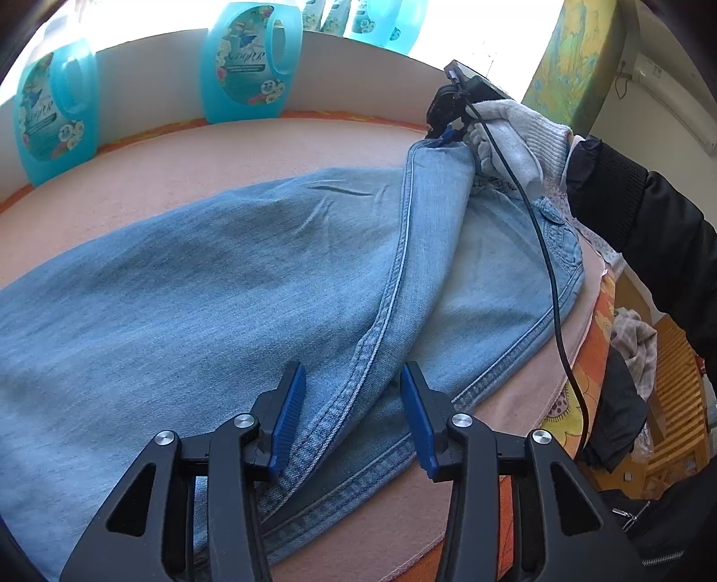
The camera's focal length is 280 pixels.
Operator: What is the direct line distance between the pink mat at (269,148) and the spot at (171,400)? Give it in mm. Roughly is fine.
Robot: 294
Operator: Distance from camera: which is greater, the spot at (218,228) or the spot at (301,171)?
Robot: spot at (301,171)
Operator: 290 mm — is the spot at (234,198) closer than that to the camera? Write 1 for yes and 0 for no.
Robot: 1
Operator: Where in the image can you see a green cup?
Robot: Not visible
